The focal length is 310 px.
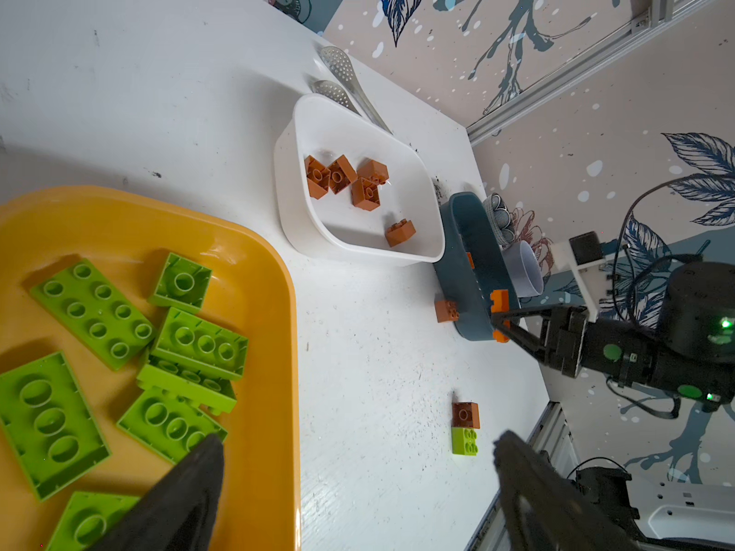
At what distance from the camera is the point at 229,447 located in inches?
9.23

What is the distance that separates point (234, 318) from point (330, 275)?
12.7 centimetres

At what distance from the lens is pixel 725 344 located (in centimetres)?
25.7

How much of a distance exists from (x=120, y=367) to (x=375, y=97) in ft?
1.740

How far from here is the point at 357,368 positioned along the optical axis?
0.352 m

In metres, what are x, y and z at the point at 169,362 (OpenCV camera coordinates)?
(-0.134, 0.055, 0.207)

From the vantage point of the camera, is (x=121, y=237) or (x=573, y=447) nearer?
(x=121, y=237)

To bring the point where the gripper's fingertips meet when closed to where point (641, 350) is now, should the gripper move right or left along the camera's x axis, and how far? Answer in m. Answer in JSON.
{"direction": "right", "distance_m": 0.274}

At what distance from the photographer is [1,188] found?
18.0 cm

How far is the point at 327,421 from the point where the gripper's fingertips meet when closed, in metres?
0.230

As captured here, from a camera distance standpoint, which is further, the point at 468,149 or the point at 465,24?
the point at 468,149

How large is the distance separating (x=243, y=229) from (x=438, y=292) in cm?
37.6

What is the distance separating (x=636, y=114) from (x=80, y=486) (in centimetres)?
100.0

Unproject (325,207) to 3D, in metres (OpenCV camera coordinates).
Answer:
(-0.051, -0.078, 0.377)

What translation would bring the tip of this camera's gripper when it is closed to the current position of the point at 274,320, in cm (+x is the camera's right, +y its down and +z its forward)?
(-6.9, -1.6, 14.4)

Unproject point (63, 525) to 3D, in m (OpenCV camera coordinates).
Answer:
(-0.158, 0.121, 0.159)

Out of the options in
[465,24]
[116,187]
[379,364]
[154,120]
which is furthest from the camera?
[465,24]

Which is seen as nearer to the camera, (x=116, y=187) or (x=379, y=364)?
(x=116, y=187)

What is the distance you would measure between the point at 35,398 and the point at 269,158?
26.1 cm

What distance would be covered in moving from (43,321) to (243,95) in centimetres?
26.7

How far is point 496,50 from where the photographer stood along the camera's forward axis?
646 mm

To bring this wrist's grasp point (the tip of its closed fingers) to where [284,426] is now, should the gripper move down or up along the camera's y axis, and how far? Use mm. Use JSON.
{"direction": "down", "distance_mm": 48}

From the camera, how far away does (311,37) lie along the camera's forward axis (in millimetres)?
451

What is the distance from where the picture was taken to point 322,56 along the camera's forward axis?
17.67 inches

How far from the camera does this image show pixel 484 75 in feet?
2.323

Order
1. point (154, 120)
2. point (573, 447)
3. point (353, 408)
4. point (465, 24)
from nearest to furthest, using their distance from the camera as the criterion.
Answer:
point (154, 120), point (353, 408), point (465, 24), point (573, 447)

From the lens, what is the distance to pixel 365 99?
0.484 m
